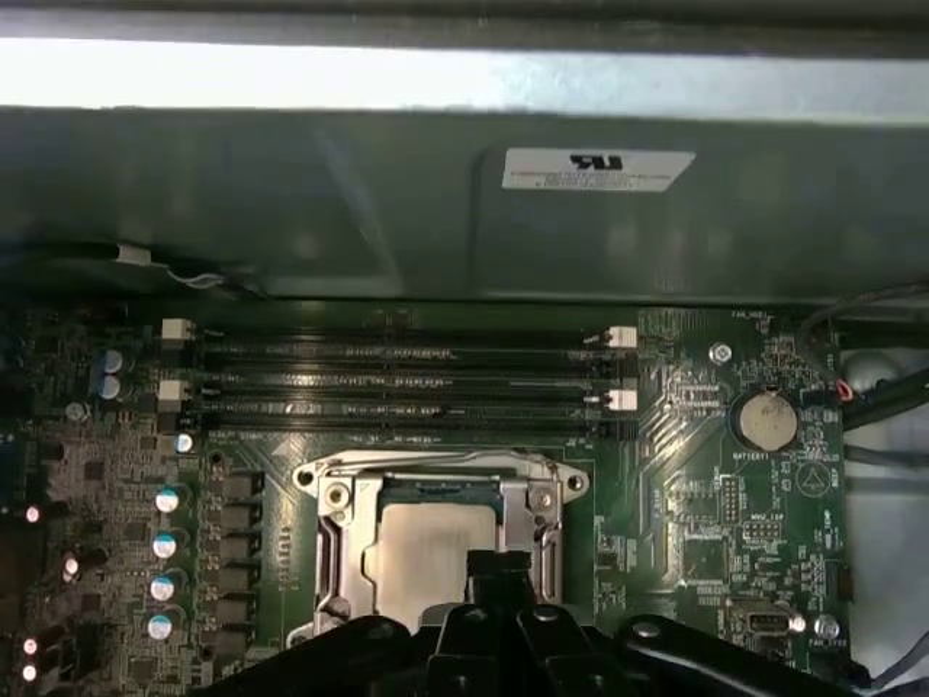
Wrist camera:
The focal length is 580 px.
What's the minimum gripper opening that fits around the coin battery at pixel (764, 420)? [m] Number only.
0.021
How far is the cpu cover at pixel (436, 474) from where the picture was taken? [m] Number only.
0.198
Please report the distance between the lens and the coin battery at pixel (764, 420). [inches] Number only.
7.8
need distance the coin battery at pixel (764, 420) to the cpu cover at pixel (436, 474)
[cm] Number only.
11.4
